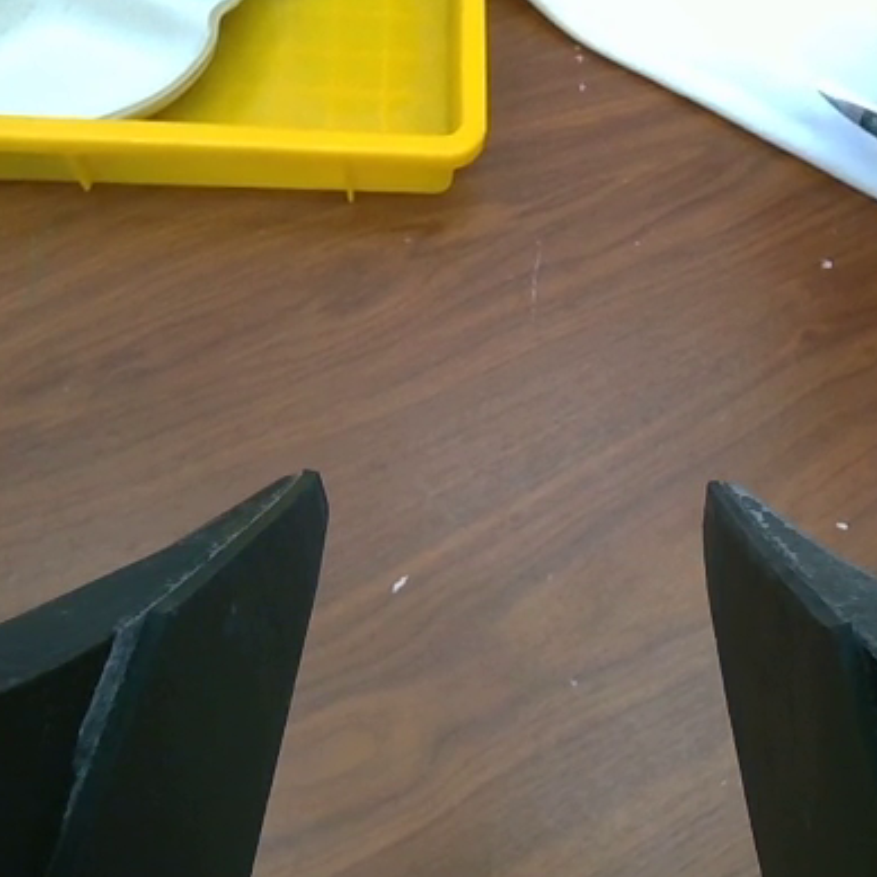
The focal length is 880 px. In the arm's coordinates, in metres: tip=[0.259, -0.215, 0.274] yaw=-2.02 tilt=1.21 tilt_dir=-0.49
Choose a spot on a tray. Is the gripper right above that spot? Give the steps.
Tray: pixel (343, 84)
Where the gripper would land: (462, 619)
Offset right in the picture: about -0.074 m
Offset up in the picture: about 0.269 m
Picture right, in the arm's axes = (cos(yaw), sin(yaw)) = (cos(-2.02), sin(-2.02)) = (-0.434, -0.901)
Picture up, in the arm's axes = (-sin(yaw), cos(yaw)) = (0.901, -0.434)
Move = offset right * picture right + offset up * picture up = -0.074 * (-0.434, -0.901) + 0.269 * (0.901, -0.434) = (0.274, -0.050) m
Target = tip + move = (0.259, -0.215) + (0.274, -0.050) = (0.533, -0.265) m
Distance to move = sqrt(0.274^2 + (-0.050)^2) = 0.279 m
Lined up (within 0.02 m)? 0.279 >= 0.02, so no
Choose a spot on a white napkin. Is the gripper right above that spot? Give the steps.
White napkin: pixel (749, 21)
Where the gripper would land: (462, 619)
Offset right in the picture: about 0.155 m
Offset up in the picture: about 0.341 m
Picture right, in the arm's axes = (cos(yaw), sin(yaw)) = (cos(-2.02), sin(-2.02)) = (-0.434, -0.901)
Picture up, in the arm's axes = (-sin(yaw), cos(yaw)) = (0.901, -0.434)
Move = offset right * picture right + offset up * picture up = 0.155 * (-0.434, -0.901) + 0.341 * (0.901, -0.434) = (0.240, -0.288) m
Target = tip + move = (0.259, -0.215) + (0.240, -0.288) = (0.499, -0.503) m
Distance to move = sqrt(0.240^2 + (-0.288)^2) = 0.375 m
Lined up (within 0.02 m)? 0.375 >= 0.02, so no
